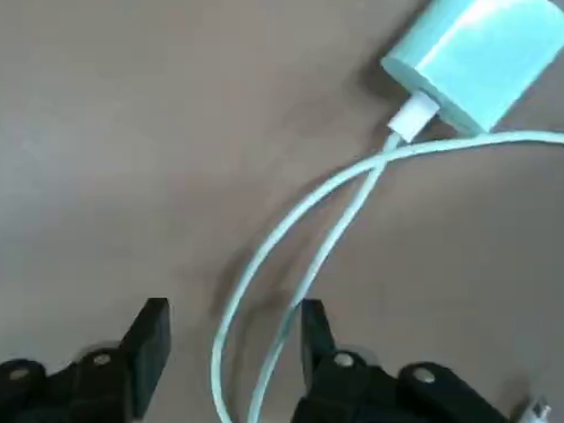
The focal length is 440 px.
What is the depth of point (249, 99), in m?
0.169
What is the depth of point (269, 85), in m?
0.168
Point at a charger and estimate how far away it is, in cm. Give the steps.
Location: (484, 41)
Opposite edges: (428, 7), (525, 90)
Apparent size = √((525 − 428)² + (90 − 7)²) = 128 px
Real size ≈ 4.1 cm
Depth = focal length × real size / apparent size = 440 × 4.1 / 128 = 14.1 cm
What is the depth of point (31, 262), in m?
0.182
